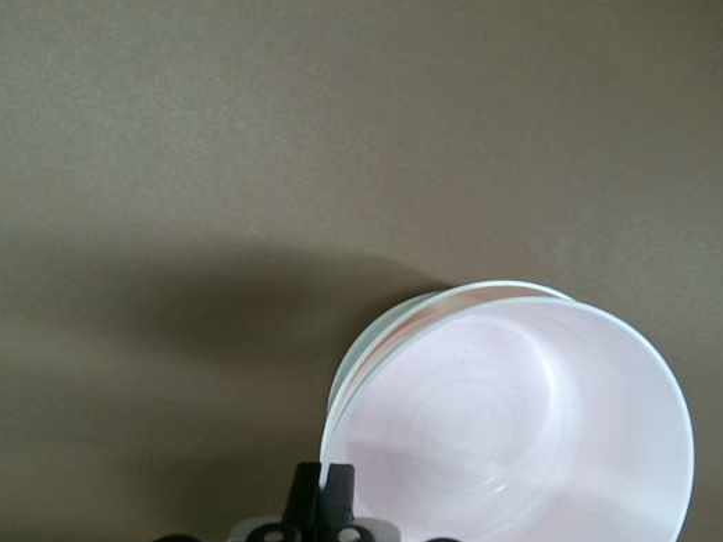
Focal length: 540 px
From where this photo was taken, how far away is the white bowl located at column 374, row 341 in millimetres? Answer in a sentence.
The white bowl located at column 374, row 341 sits 188 mm from the camera.
What is the range offset of the point at column 722, row 161 behind the point at column 75, row 321 in millimetres? Answer in a sentence.
Along the optical axis, the point at column 722, row 161 is offset behind the point at column 75, row 321 by 61 mm.
what's the real distance the white bowl located at column 374, row 341 to the point at column 369, row 220
Answer in millimetres. Answer in a sentence.
From the white bowl located at column 374, row 341 to the point at column 369, row 220 it is 48 mm.
What is the depth value of the point at column 6, row 118 in millimetres? Answer in a sentence.
Looking through the camera, the point at column 6, row 118 is about 172 mm away.
Along the optical axis, what's the offset from the point at column 266, row 125 to the point at column 629, row 154 in millimetres? Answer in a sentence.
The point at column 629, row 154 is more remote from the camera than the point at column 266, row 125 by 41 mm.
Less than 90 mm from the camera: is that where the point at column 75, row 9 is?
No
